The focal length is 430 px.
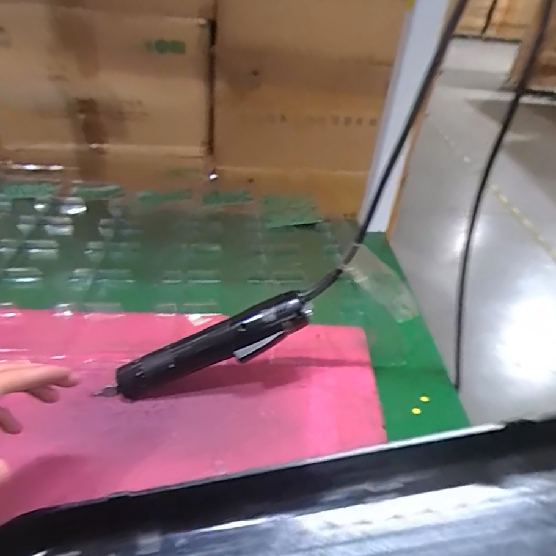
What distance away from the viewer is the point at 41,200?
2.377ft

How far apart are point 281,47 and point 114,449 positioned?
897 millimetres

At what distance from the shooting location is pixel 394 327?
51.3 cm

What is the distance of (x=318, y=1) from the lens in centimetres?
91.6

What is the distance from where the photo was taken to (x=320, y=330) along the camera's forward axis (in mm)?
529

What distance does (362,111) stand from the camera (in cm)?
108.6

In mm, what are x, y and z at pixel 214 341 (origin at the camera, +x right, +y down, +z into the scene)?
(-61, 61, 414)

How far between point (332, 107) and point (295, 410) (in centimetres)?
83.3

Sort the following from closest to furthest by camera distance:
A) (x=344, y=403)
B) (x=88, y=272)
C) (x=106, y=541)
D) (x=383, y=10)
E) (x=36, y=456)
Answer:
(x=106, y=541)
(x=36, y=456)
(x=344, y=403)
(x=88, y=272)
(x=383, y=10)

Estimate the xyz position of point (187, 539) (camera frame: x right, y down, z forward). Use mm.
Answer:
(-59, 171, 280)

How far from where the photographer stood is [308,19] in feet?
3.102

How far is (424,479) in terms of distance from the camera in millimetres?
272

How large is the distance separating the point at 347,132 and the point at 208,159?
38.6 centimetres

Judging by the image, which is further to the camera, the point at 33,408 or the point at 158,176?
the point at 158,176

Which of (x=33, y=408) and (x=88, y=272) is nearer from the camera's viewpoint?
(x=33, y=408)

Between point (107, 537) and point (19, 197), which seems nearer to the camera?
point (107, 537)

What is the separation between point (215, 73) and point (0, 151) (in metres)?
0.646

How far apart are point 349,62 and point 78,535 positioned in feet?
3.459

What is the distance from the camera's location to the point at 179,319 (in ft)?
1.693

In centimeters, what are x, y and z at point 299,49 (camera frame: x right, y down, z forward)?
(5.0, -52.6, 98.3)

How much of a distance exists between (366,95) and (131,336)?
858 millimetres

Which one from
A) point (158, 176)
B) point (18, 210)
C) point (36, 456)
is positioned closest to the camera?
point (36, 456)

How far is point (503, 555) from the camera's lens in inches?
9.86
